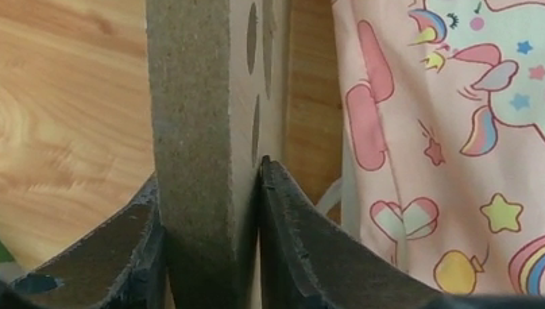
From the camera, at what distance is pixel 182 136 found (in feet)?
0.29

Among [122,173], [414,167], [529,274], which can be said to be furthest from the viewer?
[122,173]

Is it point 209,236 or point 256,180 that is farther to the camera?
point 256,180

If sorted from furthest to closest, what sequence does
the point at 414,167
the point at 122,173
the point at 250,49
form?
1. the point at 122,173
2. the point at 414,167
3. the point at 250,49

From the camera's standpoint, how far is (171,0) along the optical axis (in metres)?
0.08

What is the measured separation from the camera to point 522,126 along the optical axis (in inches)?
6.75

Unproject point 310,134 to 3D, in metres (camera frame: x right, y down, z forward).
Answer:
(0.021, -0.012, 0.326)

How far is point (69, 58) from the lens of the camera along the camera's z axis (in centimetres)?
34.3

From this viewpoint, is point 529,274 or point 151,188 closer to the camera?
point 151,188

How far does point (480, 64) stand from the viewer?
0.18 m

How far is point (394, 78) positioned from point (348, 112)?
2.3cm

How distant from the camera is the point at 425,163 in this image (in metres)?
0.19

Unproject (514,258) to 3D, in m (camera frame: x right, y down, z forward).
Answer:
(0.067, 0.029, 0.172)

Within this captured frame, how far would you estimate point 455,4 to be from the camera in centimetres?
18.1

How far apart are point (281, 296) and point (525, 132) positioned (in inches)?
4.08

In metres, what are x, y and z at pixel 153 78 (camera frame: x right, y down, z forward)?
(-0.017, -0.011, 0.083)

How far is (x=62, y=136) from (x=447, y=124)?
0.24 m

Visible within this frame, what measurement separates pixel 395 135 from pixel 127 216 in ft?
0.38

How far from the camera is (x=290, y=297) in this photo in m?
0.09

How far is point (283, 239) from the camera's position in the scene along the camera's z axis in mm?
98

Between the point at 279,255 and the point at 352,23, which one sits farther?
the point at 352,23

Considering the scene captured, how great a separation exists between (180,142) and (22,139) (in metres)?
0.28
